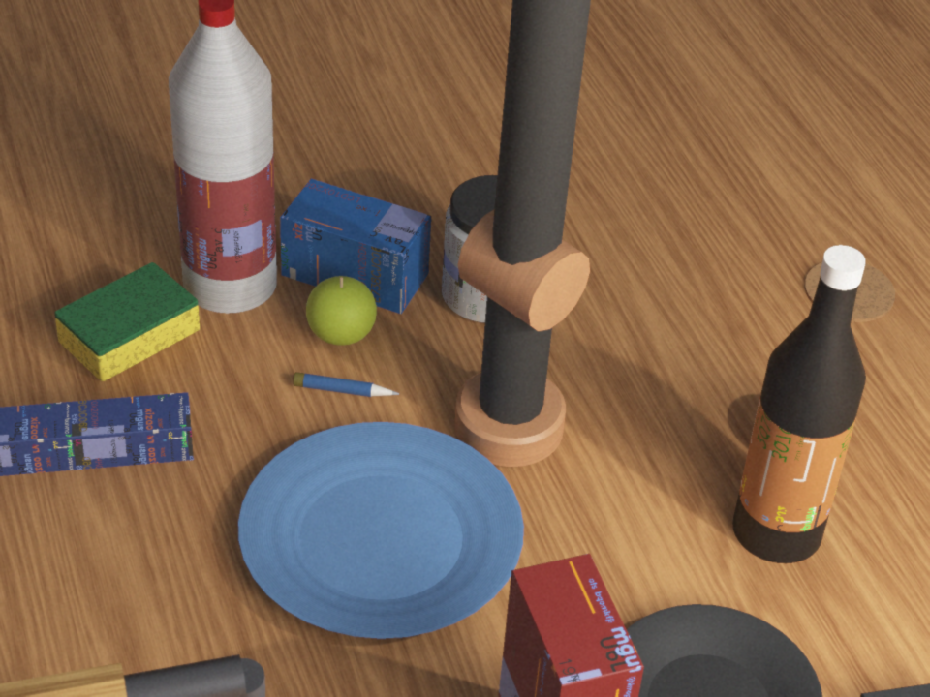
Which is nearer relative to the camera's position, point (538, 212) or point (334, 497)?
point (538, 212)

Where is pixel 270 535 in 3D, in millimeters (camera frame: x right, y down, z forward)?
(-159, 153, 1538)

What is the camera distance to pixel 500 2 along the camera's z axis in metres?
2.145

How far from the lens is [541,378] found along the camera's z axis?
1.588 metres

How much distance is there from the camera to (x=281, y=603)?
1479 millimetres

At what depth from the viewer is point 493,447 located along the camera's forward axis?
1.605 metres

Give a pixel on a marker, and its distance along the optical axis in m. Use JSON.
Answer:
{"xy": [339, 385], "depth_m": 1.669}

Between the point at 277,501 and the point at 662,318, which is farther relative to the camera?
the point at 662,318

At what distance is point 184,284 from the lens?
1.758 metres

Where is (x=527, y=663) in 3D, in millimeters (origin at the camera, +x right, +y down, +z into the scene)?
(43, 218, 1304)

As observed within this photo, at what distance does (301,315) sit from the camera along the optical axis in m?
1.749

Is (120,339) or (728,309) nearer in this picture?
(120,339)

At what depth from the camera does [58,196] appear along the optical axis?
185.7 cm

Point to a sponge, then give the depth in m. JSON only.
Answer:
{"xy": [127, 320], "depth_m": 1.678}

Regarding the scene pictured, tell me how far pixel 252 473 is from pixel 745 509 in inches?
16.37

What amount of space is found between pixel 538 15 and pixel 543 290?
9.69 inches

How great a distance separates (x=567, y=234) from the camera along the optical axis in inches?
72.92

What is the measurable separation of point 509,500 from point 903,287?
0.496 meters

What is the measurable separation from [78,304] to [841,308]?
69.2 centimetres
